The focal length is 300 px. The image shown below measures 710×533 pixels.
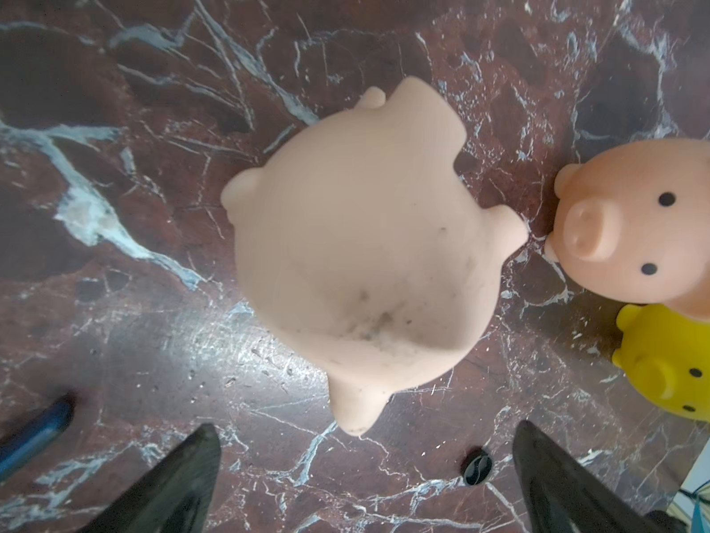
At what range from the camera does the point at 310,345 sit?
3.99 inches

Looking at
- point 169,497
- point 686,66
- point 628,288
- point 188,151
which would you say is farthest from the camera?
point 686,66

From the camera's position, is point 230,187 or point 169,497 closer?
point 169,497

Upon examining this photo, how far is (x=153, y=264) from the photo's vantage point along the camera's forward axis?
15.7cm

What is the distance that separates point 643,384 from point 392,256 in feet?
1.11

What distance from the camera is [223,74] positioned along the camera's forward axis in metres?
0.15

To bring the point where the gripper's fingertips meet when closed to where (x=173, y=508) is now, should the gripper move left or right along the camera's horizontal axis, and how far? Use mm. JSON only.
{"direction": "left", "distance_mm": 48}

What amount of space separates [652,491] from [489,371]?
19.53 inches

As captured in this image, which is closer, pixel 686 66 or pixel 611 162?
pixel 611 162

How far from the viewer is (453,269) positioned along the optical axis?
93 mm

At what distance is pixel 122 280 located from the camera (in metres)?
0.15

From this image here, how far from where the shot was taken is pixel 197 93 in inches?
5.70

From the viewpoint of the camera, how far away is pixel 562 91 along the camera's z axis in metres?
0.21

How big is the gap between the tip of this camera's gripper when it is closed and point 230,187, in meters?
0.09

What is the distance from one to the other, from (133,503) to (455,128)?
11.8cm

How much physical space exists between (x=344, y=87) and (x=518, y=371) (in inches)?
10.64

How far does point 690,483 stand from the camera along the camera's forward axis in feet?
1.78

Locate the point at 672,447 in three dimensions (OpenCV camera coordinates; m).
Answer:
(0.505, 0.269, 0.455)

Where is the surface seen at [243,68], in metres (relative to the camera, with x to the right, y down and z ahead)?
(-0.054, -0.091, 0.148)

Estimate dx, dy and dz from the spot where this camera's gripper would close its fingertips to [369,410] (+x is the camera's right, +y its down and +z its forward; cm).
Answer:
(0.3, 0.4, 2.6)

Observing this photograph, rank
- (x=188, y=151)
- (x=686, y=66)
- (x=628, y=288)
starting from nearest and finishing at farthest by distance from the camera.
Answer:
(x=188, y=151), (x=628, y=288), (x=686, y=66)

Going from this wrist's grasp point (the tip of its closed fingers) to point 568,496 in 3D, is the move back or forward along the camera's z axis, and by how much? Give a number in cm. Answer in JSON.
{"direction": "back", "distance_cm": 2.7}

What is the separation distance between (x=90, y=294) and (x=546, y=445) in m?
0.20

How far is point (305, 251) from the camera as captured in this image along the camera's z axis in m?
0.09

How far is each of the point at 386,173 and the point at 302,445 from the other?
20.0cm

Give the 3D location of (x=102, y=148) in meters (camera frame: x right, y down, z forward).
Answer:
(-0.114, -0.050, 0.139)
